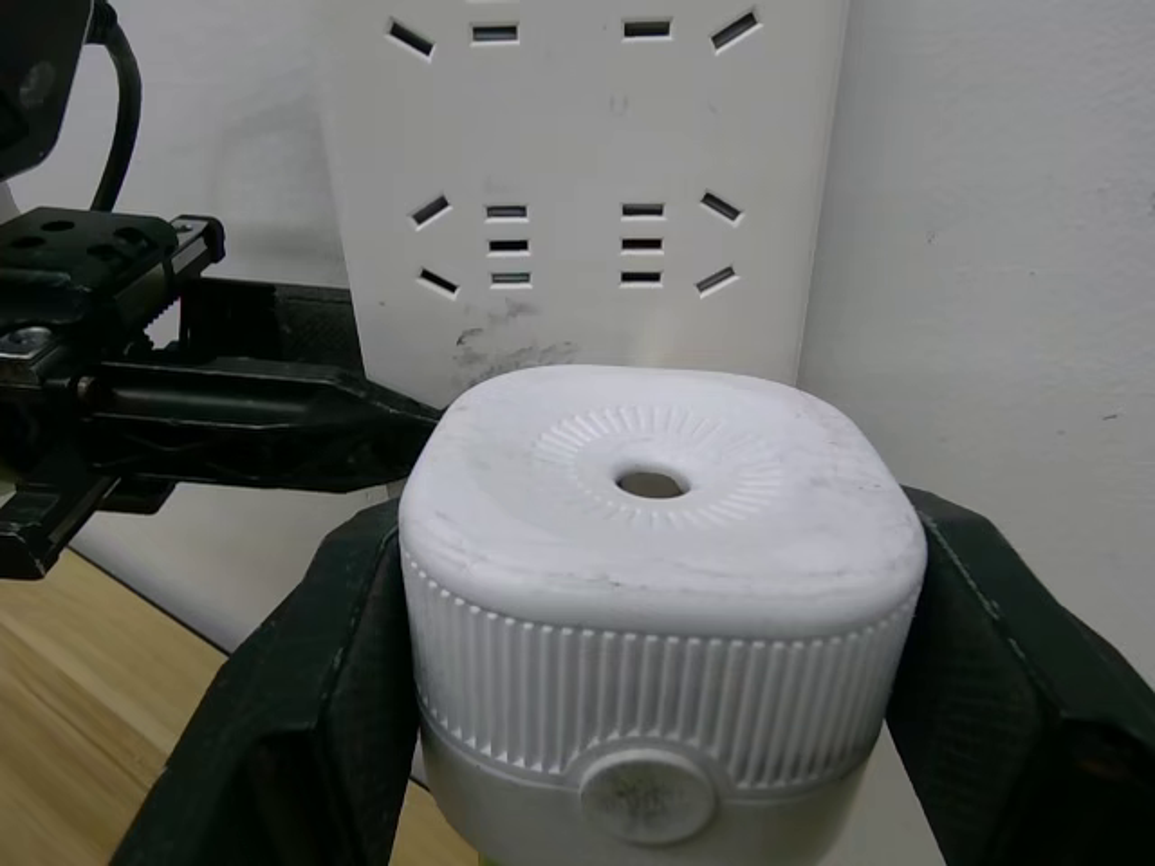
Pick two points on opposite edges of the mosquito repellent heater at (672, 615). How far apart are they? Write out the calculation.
Physical size ≈ 5.0 cm
Edge pixels: (408, 615), (914, 615)
Apparent size = 914 − 408 = 506 px
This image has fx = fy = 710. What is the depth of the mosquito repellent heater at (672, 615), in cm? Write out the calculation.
Distance = focal length × physical size ÷ apparent size = 710 × 5.0 ÷ 506 = 7.0 cm
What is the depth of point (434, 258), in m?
0.114
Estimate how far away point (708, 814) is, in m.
0.068
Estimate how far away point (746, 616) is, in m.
0.062
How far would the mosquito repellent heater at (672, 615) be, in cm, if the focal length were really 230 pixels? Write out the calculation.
Distance = focal length × physical size ÷ apparent size = 230 × 5.0 ÷ 506 = 2.3 cm
